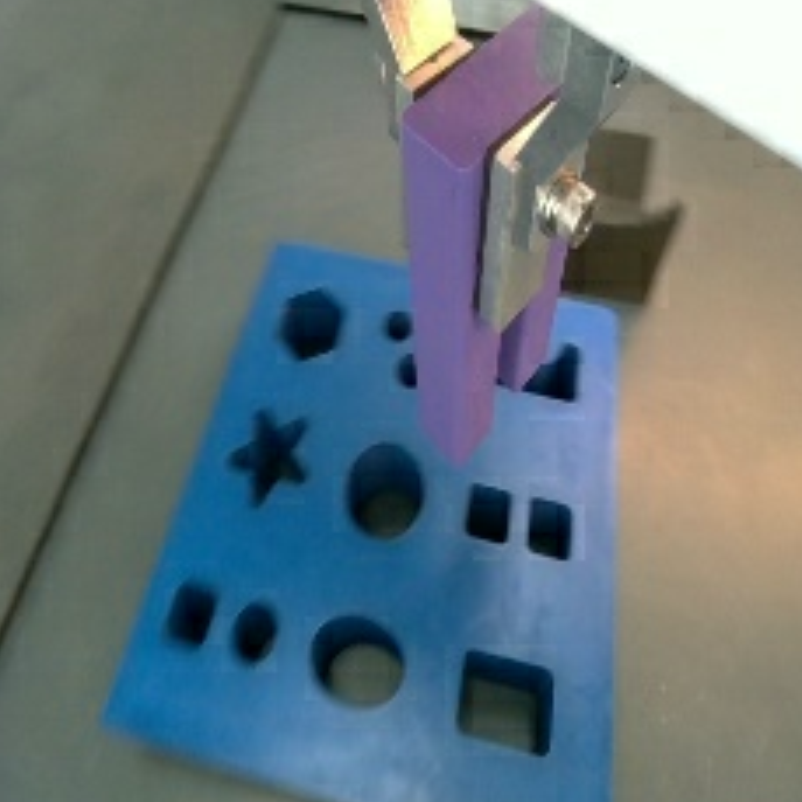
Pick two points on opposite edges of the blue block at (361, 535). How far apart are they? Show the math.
Real span ≈ 22.4 cm
Endpoints: (185, 499), (610, 586)
Span in pixels = √((610 − 185)² + (586 − 499)²) = 434 px
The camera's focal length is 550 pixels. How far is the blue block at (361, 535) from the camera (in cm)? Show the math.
Depth = focal length × real span ÷ span in pixels = 550 × 22.4 ÷ 434 = 28.4 cm
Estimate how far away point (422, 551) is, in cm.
28.2
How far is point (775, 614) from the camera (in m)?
0.318
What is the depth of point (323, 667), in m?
0.286
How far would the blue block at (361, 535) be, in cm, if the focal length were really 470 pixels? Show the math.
Depth = focal length × real span ÷ span in pixels = 470 × 22.4 ÷ 434 = 24.3 cm
